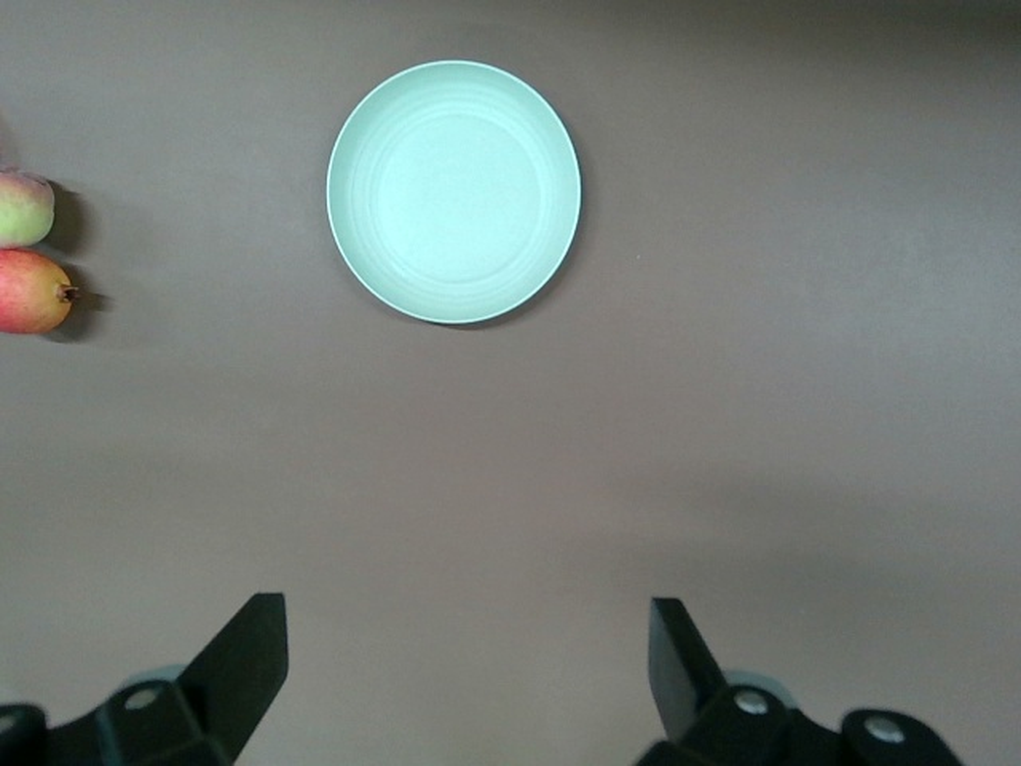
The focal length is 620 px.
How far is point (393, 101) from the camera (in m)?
0.554
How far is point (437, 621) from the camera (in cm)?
62.8
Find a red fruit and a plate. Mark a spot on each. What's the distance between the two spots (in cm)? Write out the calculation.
Red fruit: pixel (37, 294), depth ≈ 55.5 cm
Plate: pixel (455, 176), depth ≈ 56.7 cm
Offset across the image ≈ 39.4 cm
Depth offset = 56.7 - 55.5 = 1.2 cm
Distance = √(offset across the image² + depth offset²) = √(39.4² + 1.2²) = 39.4 cm
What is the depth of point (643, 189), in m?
0.562
